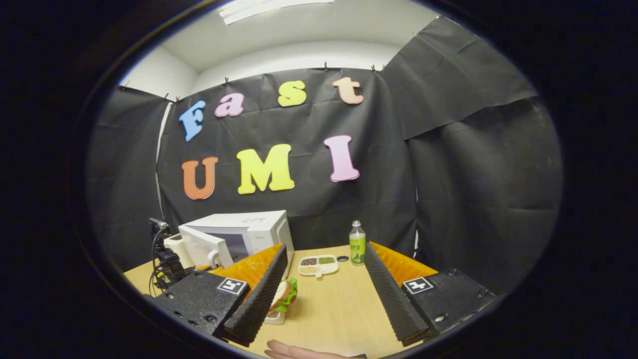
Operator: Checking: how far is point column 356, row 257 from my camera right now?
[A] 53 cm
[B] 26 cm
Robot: A
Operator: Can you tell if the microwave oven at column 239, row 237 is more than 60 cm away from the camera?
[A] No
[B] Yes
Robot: A
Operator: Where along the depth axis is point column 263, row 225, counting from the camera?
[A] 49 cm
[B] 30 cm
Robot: A
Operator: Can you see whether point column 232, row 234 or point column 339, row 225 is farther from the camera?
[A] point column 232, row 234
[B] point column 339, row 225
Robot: B
